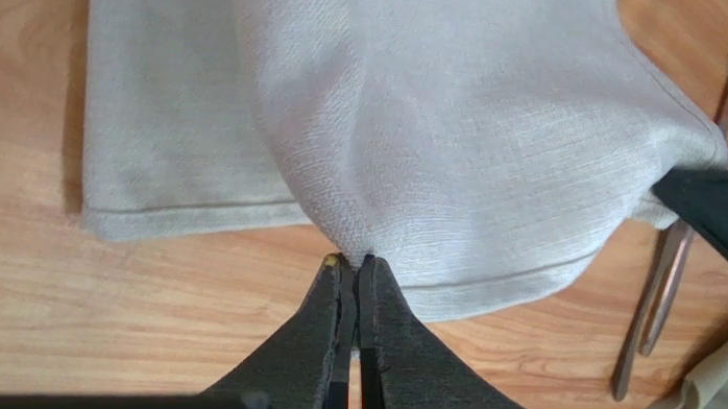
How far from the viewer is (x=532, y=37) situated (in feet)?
0.969

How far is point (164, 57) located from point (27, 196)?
0.062 m

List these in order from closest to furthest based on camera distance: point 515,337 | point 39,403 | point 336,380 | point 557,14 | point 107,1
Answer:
point 39,403, point 336,380, point 107,1, point 557,14, point 515,337

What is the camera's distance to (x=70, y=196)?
0.224 meters

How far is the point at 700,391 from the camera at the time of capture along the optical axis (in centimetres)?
53.3

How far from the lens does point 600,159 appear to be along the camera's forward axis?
0.257 meters

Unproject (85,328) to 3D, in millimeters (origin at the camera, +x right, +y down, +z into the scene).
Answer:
(-100, 44, 243)

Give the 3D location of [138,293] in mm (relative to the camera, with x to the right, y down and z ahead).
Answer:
(-84, 33, 251)

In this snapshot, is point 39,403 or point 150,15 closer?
point 39,403

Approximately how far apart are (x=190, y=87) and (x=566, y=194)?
140mm

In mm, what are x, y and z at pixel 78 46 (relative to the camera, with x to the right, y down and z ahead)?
(-89, -50, 210)

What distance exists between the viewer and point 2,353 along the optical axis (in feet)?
0.751

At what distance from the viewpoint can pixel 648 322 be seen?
0.488 m

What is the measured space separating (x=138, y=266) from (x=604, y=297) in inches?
12.40

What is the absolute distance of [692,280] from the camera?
1.684ft

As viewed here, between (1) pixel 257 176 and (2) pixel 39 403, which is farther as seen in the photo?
(1) pixel 257 176

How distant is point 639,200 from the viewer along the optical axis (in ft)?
0.930

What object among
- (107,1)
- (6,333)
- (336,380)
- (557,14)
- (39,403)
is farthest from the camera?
(557,14)

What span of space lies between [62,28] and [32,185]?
0.051 metres

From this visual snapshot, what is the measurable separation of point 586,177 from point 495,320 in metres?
0.152

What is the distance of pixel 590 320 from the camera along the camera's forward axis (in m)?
0.446

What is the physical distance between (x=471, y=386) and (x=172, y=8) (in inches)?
6.88

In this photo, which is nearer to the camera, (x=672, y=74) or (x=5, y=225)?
(x=5, y=225)
